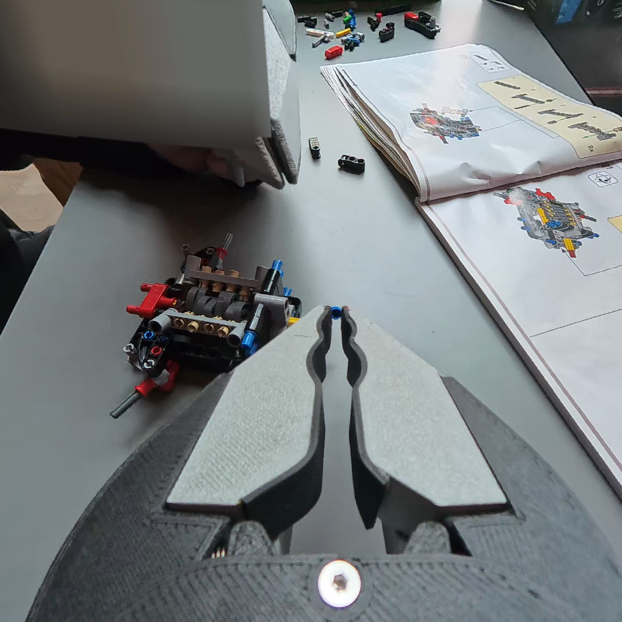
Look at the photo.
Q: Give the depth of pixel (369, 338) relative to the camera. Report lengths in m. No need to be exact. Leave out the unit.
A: 0.11
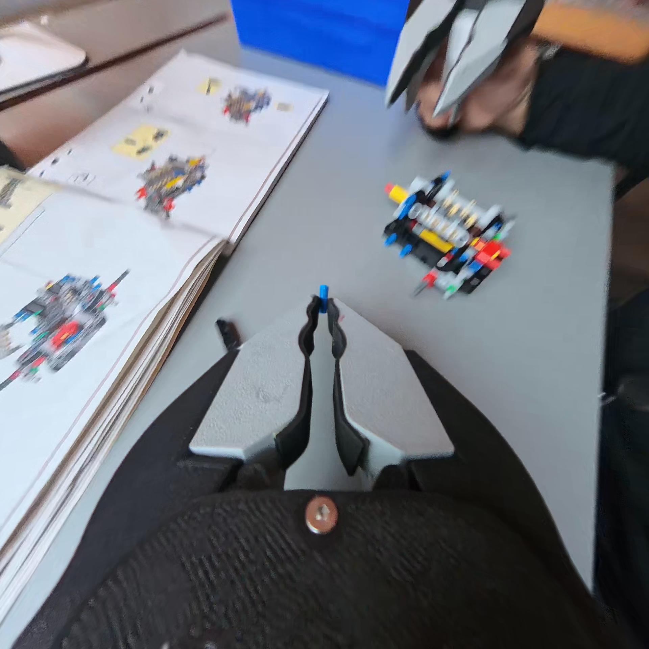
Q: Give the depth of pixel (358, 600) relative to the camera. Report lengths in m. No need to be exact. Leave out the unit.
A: 0.04
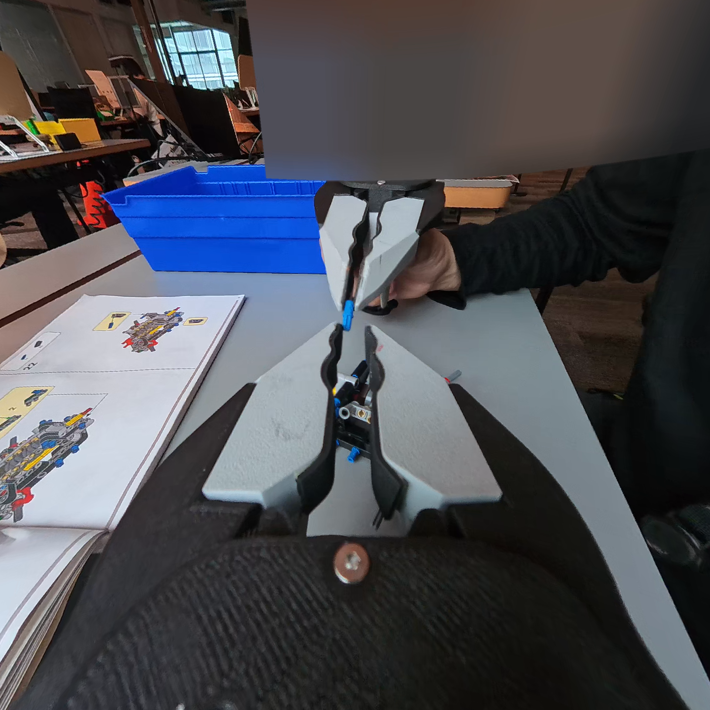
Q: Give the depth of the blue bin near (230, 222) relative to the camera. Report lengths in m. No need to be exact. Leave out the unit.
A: 0.37
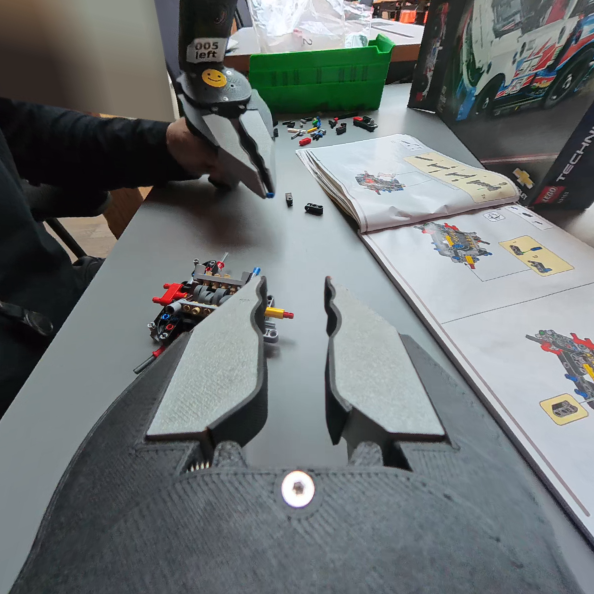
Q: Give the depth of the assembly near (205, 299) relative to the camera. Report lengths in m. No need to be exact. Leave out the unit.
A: 0.20
